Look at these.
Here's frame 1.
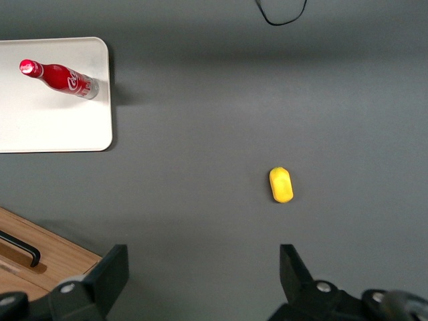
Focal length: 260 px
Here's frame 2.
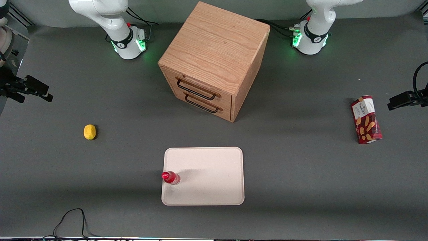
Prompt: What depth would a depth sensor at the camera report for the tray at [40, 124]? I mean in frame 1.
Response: 62.9 centimetres

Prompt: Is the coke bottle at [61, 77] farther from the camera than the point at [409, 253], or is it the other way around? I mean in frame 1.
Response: the point at [409, 253]

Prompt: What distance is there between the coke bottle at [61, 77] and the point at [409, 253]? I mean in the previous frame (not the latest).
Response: 85.8 centimetres

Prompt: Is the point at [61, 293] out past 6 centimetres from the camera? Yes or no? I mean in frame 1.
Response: yes

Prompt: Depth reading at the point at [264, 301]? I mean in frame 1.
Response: 63.6 centimetres

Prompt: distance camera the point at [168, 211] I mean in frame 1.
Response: 62.9 centimetres

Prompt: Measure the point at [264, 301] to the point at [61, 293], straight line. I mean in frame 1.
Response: 64.5 centimetres

